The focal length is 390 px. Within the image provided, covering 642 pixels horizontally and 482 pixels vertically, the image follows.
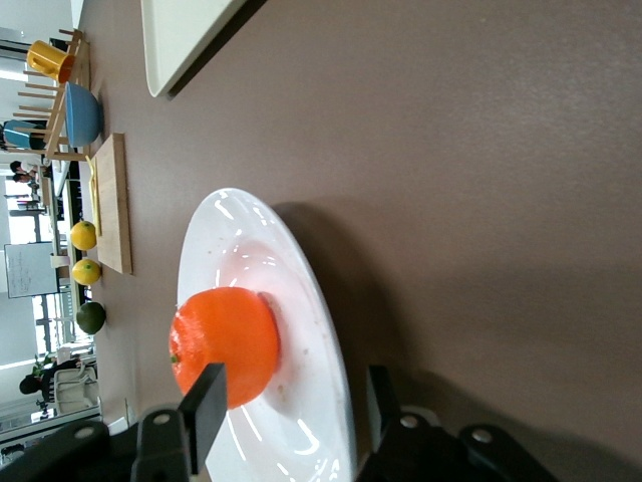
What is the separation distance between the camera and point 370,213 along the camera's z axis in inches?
7.20

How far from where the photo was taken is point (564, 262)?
11.7 centimetres

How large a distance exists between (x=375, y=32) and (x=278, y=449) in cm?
24.5

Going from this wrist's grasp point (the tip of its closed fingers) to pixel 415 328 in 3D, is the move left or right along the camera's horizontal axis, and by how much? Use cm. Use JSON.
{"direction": "right", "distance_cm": 5.0}

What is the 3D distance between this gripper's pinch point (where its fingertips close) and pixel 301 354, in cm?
6.0

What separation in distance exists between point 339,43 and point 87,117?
79.7cm

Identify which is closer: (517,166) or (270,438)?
(517,166)

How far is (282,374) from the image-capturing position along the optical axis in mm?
242

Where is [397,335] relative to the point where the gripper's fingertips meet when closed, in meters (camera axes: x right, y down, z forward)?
(0.044, -0.018, 0.011)

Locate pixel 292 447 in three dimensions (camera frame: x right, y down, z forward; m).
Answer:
(-0.019, 0.125, 0.237)

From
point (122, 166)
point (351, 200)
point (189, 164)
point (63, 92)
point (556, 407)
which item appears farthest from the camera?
point (63, 92)

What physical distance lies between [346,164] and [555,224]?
0.102m

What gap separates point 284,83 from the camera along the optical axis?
0.235m

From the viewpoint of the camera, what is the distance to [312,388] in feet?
0.707

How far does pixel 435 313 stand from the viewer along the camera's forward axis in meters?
0.157

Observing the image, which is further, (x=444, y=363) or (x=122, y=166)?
(x=122, y=166)

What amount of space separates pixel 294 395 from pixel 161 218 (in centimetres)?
33.7

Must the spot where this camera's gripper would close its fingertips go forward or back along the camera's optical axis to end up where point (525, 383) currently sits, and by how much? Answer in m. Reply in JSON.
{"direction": "back", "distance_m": 0.035}

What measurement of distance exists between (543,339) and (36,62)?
1.122 metres

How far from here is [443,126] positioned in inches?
5.81

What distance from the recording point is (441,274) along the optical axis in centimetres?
15.3

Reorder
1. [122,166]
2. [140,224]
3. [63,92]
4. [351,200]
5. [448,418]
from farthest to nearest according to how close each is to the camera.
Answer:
[63,92] > [122,166] > [140,224] > [351,200] > [448,418]

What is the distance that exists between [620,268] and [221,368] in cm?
13.7

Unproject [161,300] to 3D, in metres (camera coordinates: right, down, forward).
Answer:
(-0.219, 0.078, 0.522)

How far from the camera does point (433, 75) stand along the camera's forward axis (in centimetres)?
14.9

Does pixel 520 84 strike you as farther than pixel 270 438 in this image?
No

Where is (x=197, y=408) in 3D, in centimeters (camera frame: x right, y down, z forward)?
(-4.0, 5.3, 12.3)
